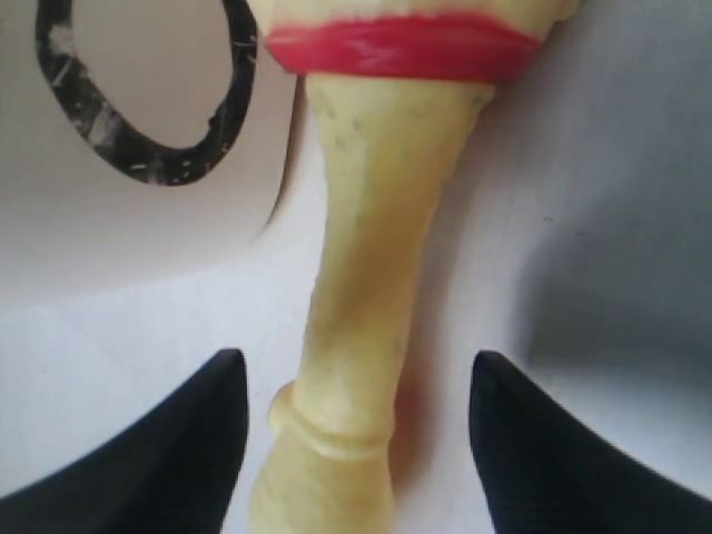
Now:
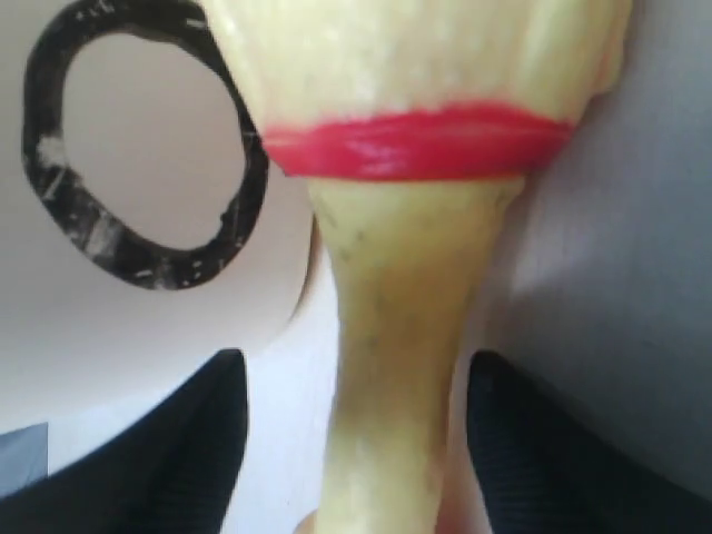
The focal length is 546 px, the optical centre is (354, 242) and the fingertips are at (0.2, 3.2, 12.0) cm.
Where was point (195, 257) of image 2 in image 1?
[185, 157]
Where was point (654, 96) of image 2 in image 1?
[606, 28]
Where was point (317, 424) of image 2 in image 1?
[288, 322]
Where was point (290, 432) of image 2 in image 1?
[261, 331]
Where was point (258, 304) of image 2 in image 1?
[238, 209]
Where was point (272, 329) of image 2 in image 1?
[247, 236]
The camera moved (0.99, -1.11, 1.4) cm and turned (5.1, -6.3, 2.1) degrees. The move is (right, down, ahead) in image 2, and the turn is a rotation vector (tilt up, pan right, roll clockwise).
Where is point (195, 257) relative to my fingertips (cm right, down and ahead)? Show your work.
Match in image 1: (185, 157)
Lens distortion: small
Corrected for the turn = (185, 157) rotated by (-5.1, 6.3, -2.1) degrees = (248, 213)
Shift in x = 248 - 195 = 53 px
Pixels from centre = 248 - 354 = -106 px
Depth = (focal length * move right - pixels from centre * move ahead) / shift = (546 * 0.99 - (-106) * 1.4) / 53 = (540.54 - (-148.4)) / 53 = 688.94 / 53 = 13.0 cm
Right of the camera = (x - centre x) * depth / focal length = (195 - 354) * 13.0 / 546 = -3.8 cm
Down from the camera = (y - centre y) * depth / focal length = (257 - 242) * 13.0 / 546 = 0.4 cm
From the fingertips = (right, down, depth) - fingertips = (-3.8, 0.4, 13.0) - (0.2, 3.2, 12.0) = (-4.0, -2.8, 1.0) cm
Between the fingers? no
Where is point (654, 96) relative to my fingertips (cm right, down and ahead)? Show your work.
Match in image 1: (606, 28)
Lens distortion: small
Corrected for the turn = (606, 28) rotated by (-5.1, 6.3, -2.1) degrees = (666, 62)
Shift in y = 62 - 96 = -34 px
Pixels from centre = 62 - 242 = -180 px
Depth = (focal length * move down - pixels from centre * move ahead) / shift = (546 * (-1.11) - (-180) * 1.4) / (-34) = (-606.06 - (-252)) / (-34) = -354.06 / (-34) = 10.4 cm
Right of the camera = (x - centre x) * depth / focal length = (654 - 354) * 10.4 / 546 = 5.7 cm
Down from the camera = (y - centre y) * depth / focal length = (96 - 242) * 10.4 / 546 = -2.8 cm
From the fingertips = (right, down, depth) - fingertips = (5.7, -2.8, 10.4) - (0.2, 3.2, 12.0) = (5.5, -6.0, -1.6) cm
Between the fingers? no
